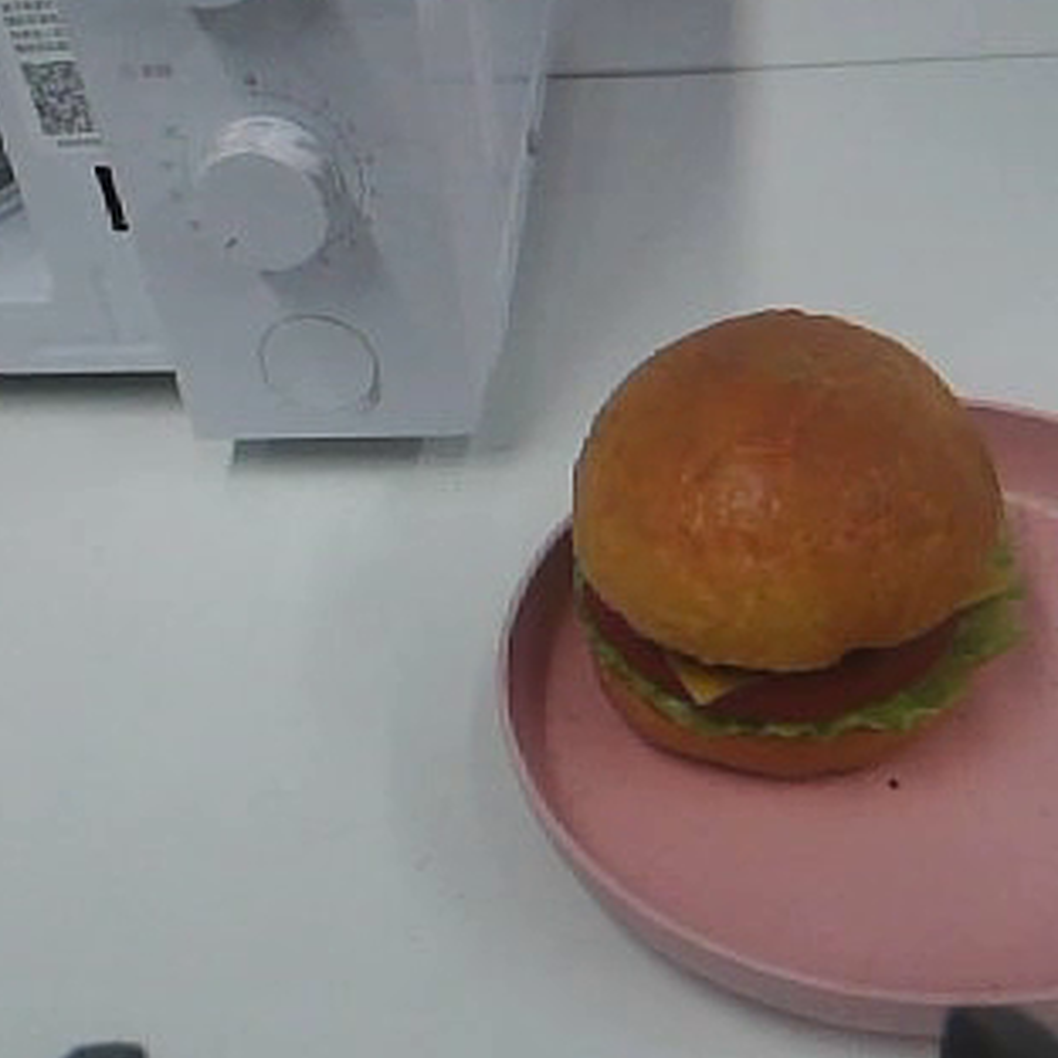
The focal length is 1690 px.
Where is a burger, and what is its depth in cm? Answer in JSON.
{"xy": [795, 595], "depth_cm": 38.3}
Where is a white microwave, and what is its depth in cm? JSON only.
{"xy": [235, 171], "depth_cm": 43.5}
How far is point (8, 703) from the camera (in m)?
0.49
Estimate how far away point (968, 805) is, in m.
0.43
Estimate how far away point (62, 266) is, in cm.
48.2
